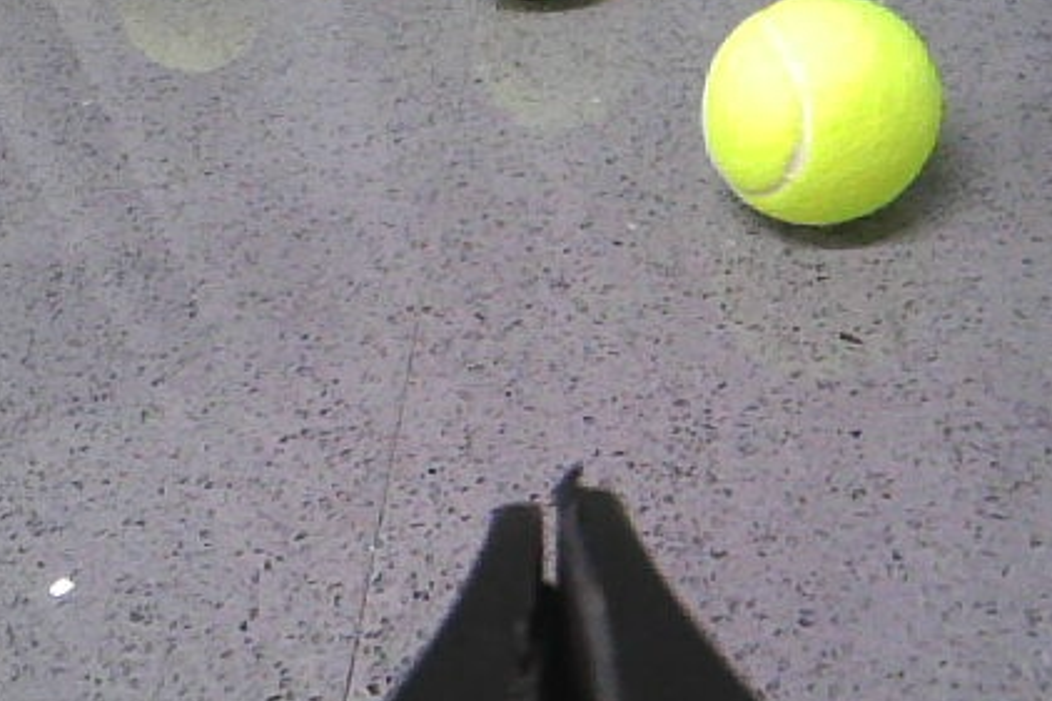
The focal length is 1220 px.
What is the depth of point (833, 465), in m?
0.301
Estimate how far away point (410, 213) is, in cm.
40.3
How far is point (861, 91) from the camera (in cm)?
33.2
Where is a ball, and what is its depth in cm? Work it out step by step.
Position in the image: (823, 88)
Endpoints: (704, 109), (943, 109)
Apparent span = 943 - 704 = 239 px
Real span ≈ 6.7 cm
Depth = focal length × real span / apparent span = 1220 × 6.7 / 239 = 34.2 cm
